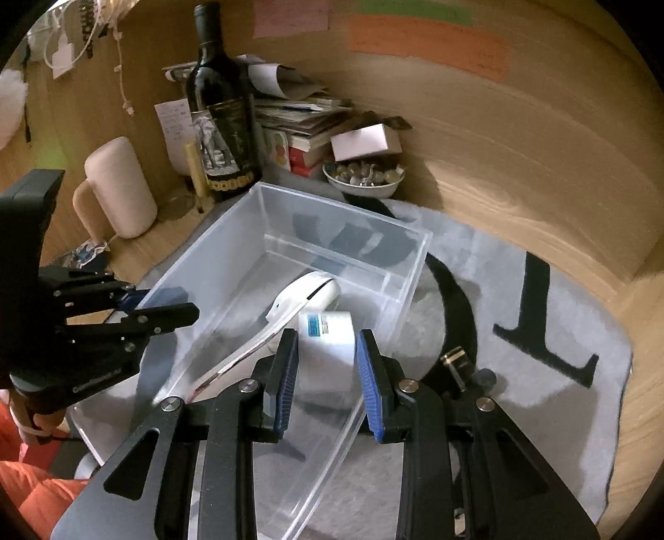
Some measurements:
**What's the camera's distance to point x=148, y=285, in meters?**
approx. 0.249 m

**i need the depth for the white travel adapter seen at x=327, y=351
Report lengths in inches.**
approx. 4.7 in

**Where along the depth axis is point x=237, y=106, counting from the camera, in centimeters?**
approx. 22.3 cm

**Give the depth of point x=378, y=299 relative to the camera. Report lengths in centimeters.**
approx. 23.6 cm

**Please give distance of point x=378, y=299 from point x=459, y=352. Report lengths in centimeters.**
approx. 9.0 cm

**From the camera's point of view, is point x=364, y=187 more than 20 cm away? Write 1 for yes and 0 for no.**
1

